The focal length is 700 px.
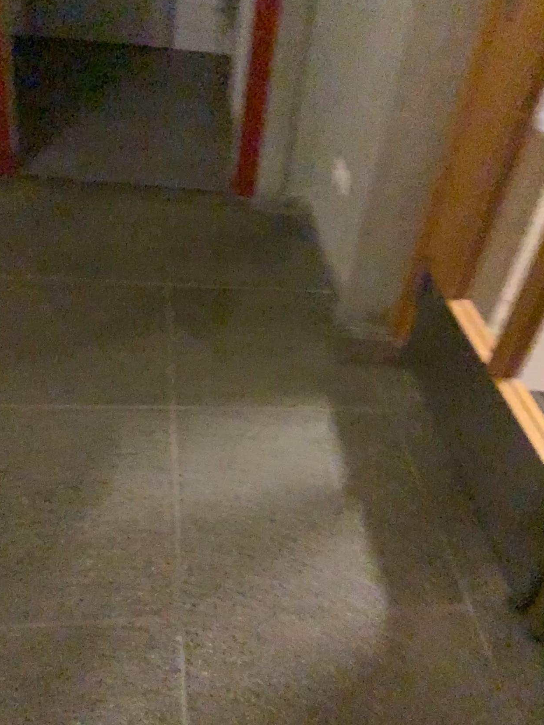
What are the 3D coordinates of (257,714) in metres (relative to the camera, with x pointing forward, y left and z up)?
(1.38, 0.03, -0.70)

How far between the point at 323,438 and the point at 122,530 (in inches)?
25.7

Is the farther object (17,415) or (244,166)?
(244,166)

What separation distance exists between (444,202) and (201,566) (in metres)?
1.29

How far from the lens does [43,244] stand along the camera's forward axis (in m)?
2.68

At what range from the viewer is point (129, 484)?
5.90 feet

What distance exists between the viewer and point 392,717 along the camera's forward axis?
1407 mm

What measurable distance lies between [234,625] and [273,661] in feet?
0.37

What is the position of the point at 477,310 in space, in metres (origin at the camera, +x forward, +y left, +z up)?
(2.45, -0.71, 0.18)

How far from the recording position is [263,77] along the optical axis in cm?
295

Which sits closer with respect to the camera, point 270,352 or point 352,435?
point 352,435

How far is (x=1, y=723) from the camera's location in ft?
4.23

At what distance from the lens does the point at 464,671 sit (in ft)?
4.98

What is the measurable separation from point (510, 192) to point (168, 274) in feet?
4.05

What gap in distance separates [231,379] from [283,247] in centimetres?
92

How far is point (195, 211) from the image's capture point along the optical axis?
10.1 ft

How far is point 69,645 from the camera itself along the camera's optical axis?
143cm

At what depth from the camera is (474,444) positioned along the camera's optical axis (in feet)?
6.28

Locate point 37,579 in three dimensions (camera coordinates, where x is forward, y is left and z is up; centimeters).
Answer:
(154, 52, -48)

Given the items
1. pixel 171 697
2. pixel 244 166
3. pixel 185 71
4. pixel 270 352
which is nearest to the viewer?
pixel 171 697

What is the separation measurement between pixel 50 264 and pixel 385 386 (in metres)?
1.29

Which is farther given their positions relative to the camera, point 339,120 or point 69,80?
point 69,80

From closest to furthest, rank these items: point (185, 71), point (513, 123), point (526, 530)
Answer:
point (526, 530) → point (513, 123) → point (185, 71)
